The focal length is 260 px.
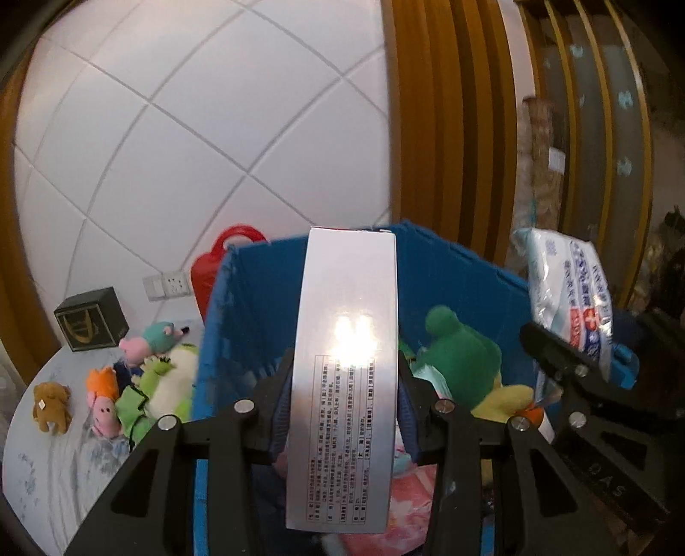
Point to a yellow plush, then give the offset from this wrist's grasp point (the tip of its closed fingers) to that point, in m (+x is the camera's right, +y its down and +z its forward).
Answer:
(510, 400), offset (0.160, 0.071, 0.065)

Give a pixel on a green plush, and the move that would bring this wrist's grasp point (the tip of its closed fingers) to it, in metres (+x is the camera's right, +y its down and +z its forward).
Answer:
(463, 355), offset (0.121, 0.031, 0.105)

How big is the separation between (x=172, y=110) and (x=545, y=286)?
2.854ft

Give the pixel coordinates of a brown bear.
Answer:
(52,406)

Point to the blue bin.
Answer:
[253, 299]

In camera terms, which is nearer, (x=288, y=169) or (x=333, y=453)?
(x=333, y=453)

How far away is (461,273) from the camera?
409 mm

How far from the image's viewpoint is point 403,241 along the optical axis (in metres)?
0.577

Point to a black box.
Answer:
(92, 319)

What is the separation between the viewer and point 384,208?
2.710 ft

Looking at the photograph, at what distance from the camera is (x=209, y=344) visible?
215 mm

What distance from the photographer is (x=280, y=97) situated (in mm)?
586

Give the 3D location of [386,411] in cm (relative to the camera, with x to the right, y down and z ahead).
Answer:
(1.7, 4.6, 9.1)

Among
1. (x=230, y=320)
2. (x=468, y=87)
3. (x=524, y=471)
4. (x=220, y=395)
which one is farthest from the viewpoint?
(x=468, y=87)

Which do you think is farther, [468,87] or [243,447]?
[468,87]

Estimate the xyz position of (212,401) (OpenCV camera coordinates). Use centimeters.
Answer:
(-9.2, 8.1, 16.1)

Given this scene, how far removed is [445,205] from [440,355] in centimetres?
60.1

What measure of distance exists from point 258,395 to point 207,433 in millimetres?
23

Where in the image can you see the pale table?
[56,471]

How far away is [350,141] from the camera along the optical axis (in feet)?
2.300

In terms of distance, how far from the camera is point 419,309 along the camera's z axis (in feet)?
1.789

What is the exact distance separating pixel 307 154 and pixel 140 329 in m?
0.814

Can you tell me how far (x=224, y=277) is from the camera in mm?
345
